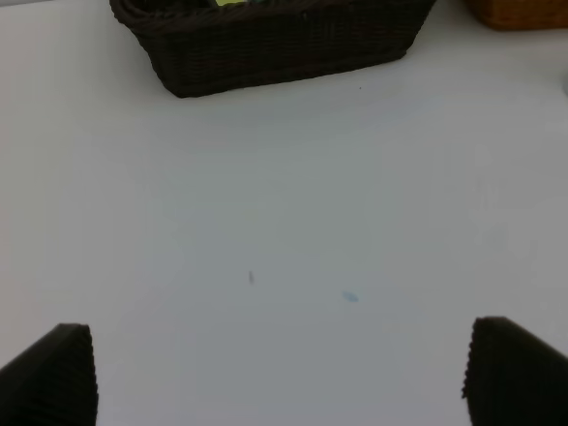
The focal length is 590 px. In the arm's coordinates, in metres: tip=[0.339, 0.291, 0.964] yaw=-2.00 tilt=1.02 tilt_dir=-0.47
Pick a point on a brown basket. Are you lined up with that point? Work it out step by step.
Brown basket: pixel (278, 43)
Where the gripper would land if lowered straight down: below the picture
Gap right in the picture ≈ 0.026 m
Gap up in the picture ≈ 0.341 m
Picture right, in the arm's axes = (cos(yaw), sin(yaw)) = (cos(-2.00), sin(-2.00)) = (-0.416, -0.909)
Picture up, in the arm's axes = (-sin(yaw), cos(yaw)) = (0.909, -0.416)
Move = gap right * picture right + gap up * picture up = 0.026 * (-0.416, -0.909) + 0.341 * (0.909, -0.416) = (0.299, -0.165) m
Target = tip + move = (0.339, 0.291) + (0.299, -0.165) = (0.638, 0.126) m
Distance to move = sqrt(0.299^2 + (-0.165)^2) = 0.342 m
Lined up (within 0.02 m)? 0.342 >= 0.02, so no
